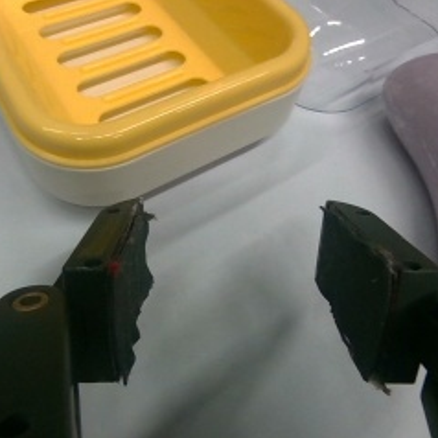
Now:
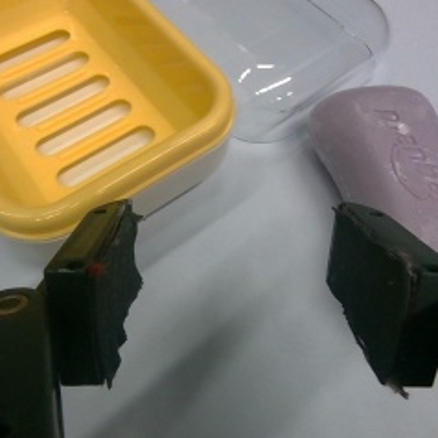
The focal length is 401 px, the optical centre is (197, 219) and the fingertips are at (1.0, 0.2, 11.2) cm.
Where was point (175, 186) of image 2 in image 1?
[228, 142]
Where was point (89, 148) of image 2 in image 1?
[135, 94]
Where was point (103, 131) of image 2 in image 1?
[153, 79]
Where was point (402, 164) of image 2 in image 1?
out of view
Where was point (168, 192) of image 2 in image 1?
[219, 147]
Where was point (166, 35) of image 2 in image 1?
out of view
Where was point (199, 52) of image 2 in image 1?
out of view
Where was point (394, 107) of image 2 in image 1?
out of view
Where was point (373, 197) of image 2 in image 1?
out of view
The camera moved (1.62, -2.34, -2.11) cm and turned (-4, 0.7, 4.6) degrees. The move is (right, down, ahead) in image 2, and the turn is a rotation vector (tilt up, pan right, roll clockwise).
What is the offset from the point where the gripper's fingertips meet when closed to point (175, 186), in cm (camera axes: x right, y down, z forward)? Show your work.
Match in image 1: (228, 142)
Lens distortion: small
With the camera's turn undone = (228, 142) rotated by (4, -0.7, -4.6) degrees = (216, 111)
Parallax in y = 111 - 186 = -75 px
Pixels from centre = 111 - 219 = -108 px
Depth = (focal length * move down - pixels from centre * move ahead) / parallax = (401 * (-2.34) - (-108) * (-2.11)) / (-75) = (-938.34 - 227.88) / (-75) = -1166.22 / (-75) = 15.5 cm
Right of the camera = (x - centre x) * depth / focal length = (175 - 197) * 15.5 / 401 = -0.9 cm
Down from the camera = (y - centre y) * depth / focal length = (186 - 219) * 15.5 / 401 = -1.3 cm
From the fingertips = (right, down, depth) - fingertips = (-0.9, -1.3, 15.5) - (1.0, 0.2, 11.2) = (-1.9, -1.5, 4.3) cm
Would the fingertips close on that exact spot? no
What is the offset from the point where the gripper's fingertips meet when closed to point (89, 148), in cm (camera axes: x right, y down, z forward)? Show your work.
Match in image 1: (135, 94)
Lens distortion: small
With the camera's turn undone = (135, 94) rotated by (4, -0.7, -4.6) degrees = (117, 68)
Parallax in y = 68 - 148 = -80 px
Pixels from centre = 68 - 219 = -151 px
Depth = (focal length * move down - pixels from centre * move ahead) / parallax = (401 * (-2.34) - (-151) * (-2.11)) / (-80) = (-938.34 - 318.61) / (-80) = -1256.95 / (-80) = 15.7 cm
Right of the camera = (x - centre x) * depth / focal length = (89 - 197) * 15.7 / 401 = -4.2 cm
Down from the camera = (y - centre y) * depth / focal length = (148 - 219) * 15.7 / 401 = -2.8 cm
From the fingertips = (right, down, depth) - fingertips = (-4.2, -2.8, 15.7) - (1.0, 0.2, 11.2) = (-5.2, -3.0, 4.5) cm
Would the fingertips close on that exact spot? no
